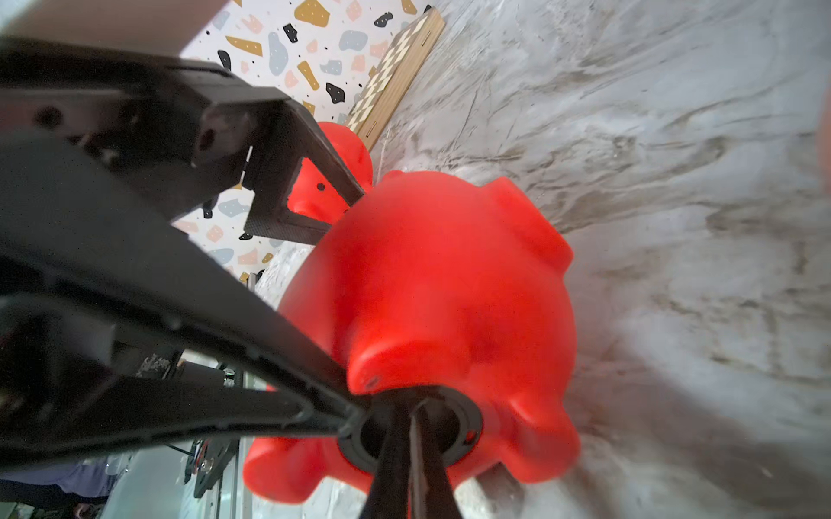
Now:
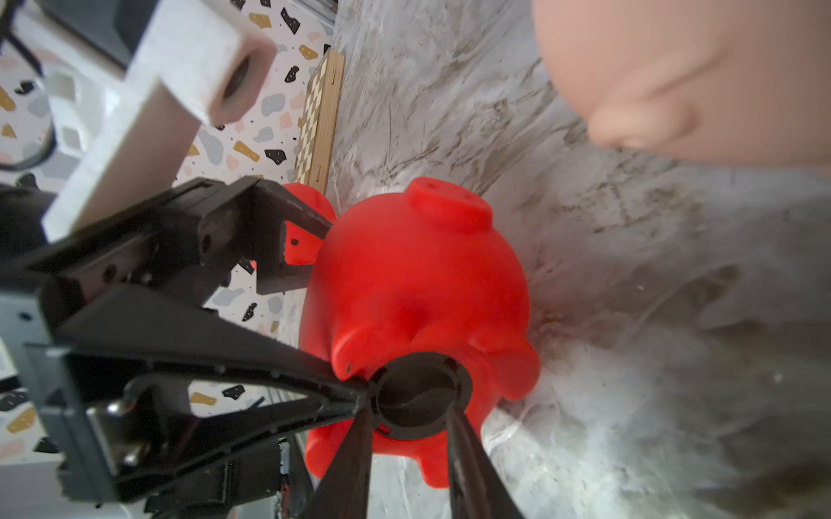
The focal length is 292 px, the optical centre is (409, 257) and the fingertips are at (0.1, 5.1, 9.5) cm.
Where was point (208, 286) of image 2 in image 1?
[187, 200]
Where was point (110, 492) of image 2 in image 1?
out of view
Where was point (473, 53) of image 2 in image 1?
[608, 70]
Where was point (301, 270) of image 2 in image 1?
[306, 223]
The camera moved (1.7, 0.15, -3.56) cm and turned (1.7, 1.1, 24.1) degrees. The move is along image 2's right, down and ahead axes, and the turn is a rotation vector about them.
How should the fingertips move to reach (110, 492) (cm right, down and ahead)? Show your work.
Same point in image 1: out of view, so can't triangulate
Estimated depth ≈ 8.4 cm
Right of the camera ≈ -8.6 cm
Down from the camera ≈ 6.3 cm
Offset = (right, down, depth) − fingertips = (-8.6, 6.3, 8.4) − (0.1, 5.1, 9.5) = (-8.7, 1.2, -1.1) cm
Is that point where the fingertips would close? no
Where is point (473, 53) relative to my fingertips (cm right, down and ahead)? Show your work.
Same point in image 1: (608, 70)
Lens distortion: small, but non-square pixels can throw off triangulation
Estimated depth ≈ 22.0 cm
Right of the camera ≈ 4.8 cm
Down from the camera ≈ -14.4 cm
Offset = (right, down, depth) − fingertips = (4.8, -14.4, 22.0) − (0.1, 5.1, 9.5) = (4.7, -19.5, 12.5) cm
Is that point where the fingertips would close? no
